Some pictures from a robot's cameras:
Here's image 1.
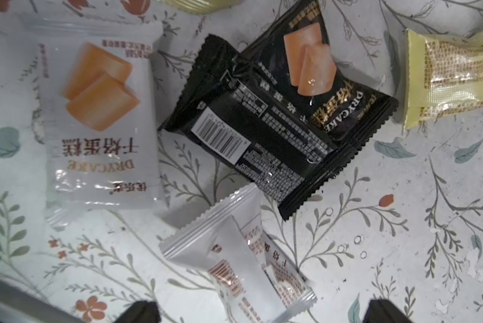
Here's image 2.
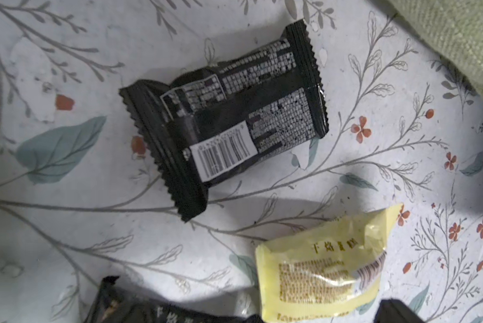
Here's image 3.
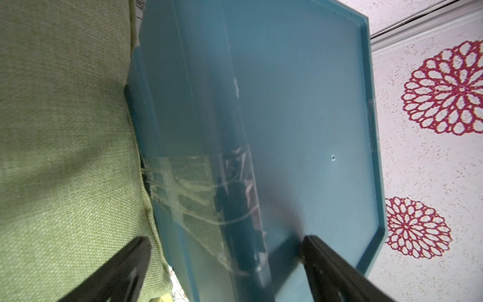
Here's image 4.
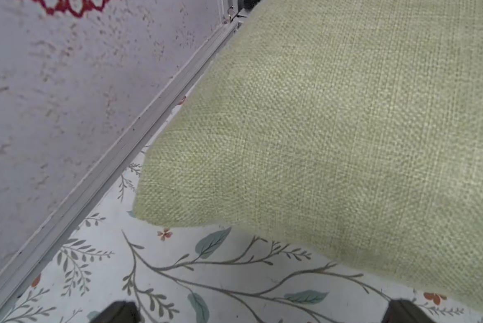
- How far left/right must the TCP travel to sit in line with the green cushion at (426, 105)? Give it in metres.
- right by 0.062 m
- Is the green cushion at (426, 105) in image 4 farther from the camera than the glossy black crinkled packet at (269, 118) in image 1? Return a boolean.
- false
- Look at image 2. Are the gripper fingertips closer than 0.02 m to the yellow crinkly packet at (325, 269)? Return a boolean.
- false
